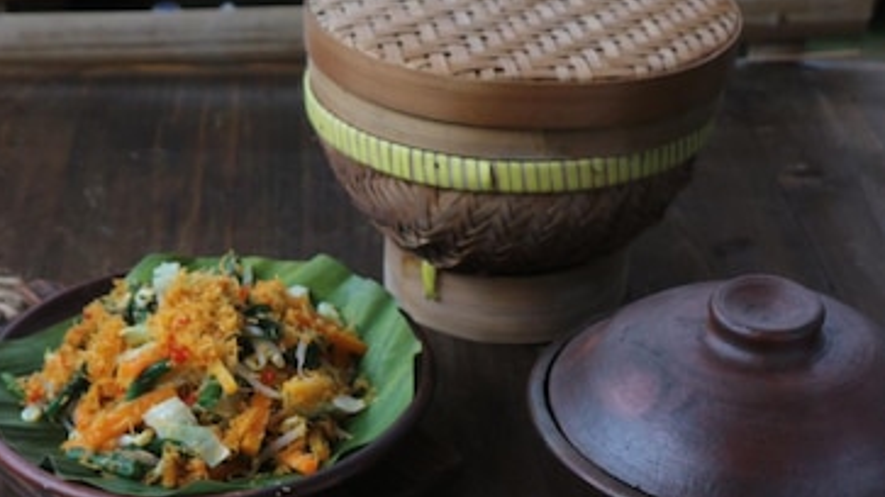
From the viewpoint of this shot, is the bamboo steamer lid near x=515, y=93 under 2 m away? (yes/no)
Yes

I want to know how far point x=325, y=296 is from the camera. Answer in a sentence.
From the lens, point x=325, y=296 is about 1.122 m away.

